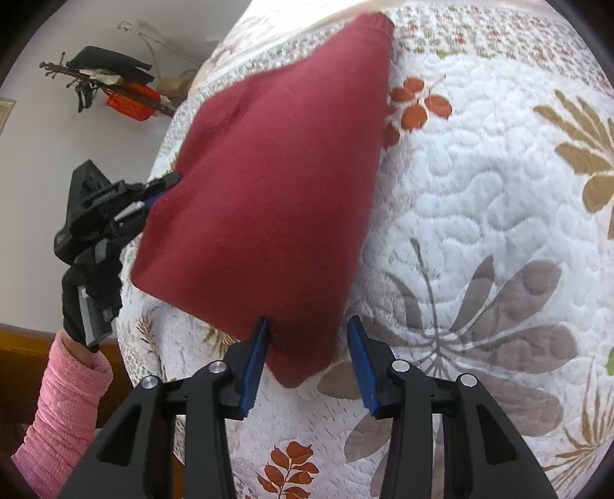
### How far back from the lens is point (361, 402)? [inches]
4.8 inches.

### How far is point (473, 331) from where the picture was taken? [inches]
4.0 inches.

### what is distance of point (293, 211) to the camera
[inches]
5.1 inches.

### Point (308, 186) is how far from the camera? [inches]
5.0 inches.

